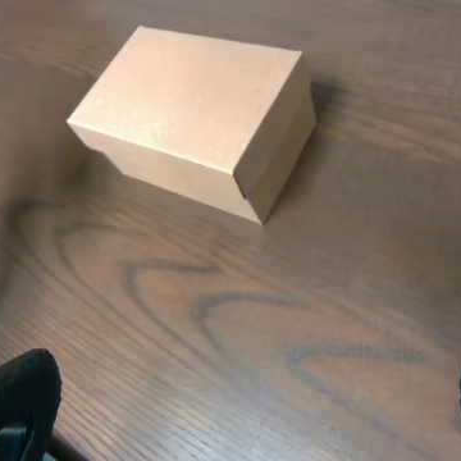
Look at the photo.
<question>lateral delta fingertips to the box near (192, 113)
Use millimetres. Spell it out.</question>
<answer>Fifty-seven millimetres to the left</answer>
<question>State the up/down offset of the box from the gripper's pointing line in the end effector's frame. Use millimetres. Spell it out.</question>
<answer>Thirteen millimetres up</answer>
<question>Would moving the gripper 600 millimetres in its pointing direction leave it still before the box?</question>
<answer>No</answer>
